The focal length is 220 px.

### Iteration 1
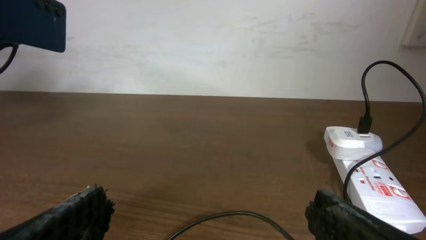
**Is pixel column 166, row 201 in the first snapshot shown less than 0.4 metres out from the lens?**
yes


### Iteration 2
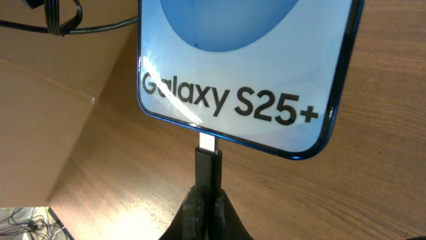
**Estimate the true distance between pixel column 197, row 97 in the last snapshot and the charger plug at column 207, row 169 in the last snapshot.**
0.029 metres


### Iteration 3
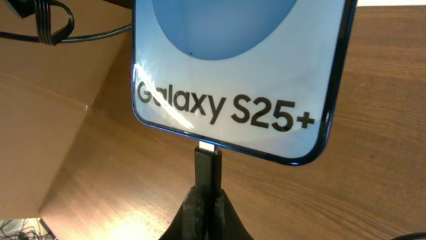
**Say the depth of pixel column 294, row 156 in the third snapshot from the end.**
0.385 metres

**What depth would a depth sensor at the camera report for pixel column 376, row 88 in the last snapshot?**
0.381 metres


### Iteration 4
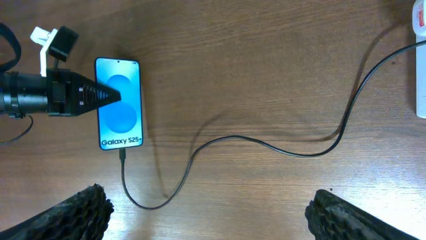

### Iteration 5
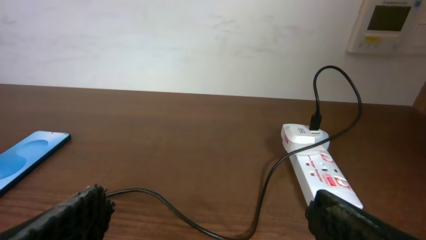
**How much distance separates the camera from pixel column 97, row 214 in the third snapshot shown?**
0.588 metres

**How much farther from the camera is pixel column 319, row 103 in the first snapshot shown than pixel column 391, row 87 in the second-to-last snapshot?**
0.269 metres

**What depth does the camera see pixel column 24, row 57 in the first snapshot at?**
0.701 metres

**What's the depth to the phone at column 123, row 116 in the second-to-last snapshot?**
0.384 metres

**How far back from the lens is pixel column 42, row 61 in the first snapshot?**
0.695 metres

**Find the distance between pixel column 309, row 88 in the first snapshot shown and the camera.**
0.582 metres

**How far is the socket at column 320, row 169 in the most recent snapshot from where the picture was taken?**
0.327 metres

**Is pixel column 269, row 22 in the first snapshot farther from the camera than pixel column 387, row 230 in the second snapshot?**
yes

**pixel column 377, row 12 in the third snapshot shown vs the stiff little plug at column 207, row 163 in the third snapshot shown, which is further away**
pixel column 377, row 12 in the third snapshot shown

